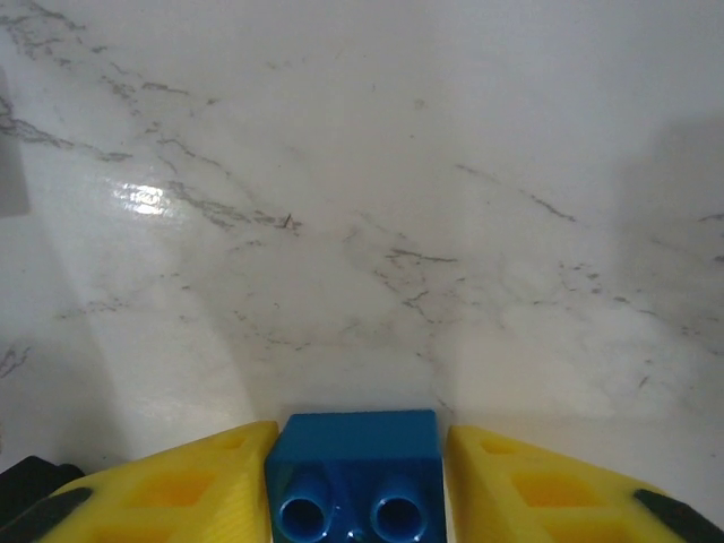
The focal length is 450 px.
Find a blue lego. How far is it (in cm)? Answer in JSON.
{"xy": [351, 475], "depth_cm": 7.5}
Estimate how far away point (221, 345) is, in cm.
9.7
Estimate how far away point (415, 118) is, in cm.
8.6
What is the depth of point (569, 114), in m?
0.083
